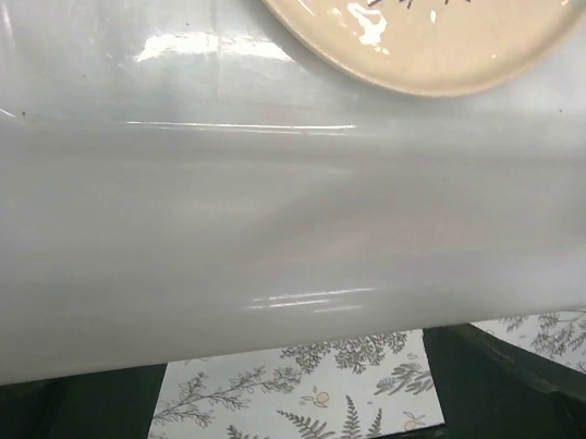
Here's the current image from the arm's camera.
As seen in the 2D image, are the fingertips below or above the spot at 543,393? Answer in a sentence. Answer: The fingertips appear above the spot at 543,393 in the 2D image.
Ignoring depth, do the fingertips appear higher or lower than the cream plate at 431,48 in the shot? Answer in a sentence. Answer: The fingertips are lower in the shot.
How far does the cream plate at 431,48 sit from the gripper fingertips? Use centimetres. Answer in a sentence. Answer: I'd put it at 13.6 cm.
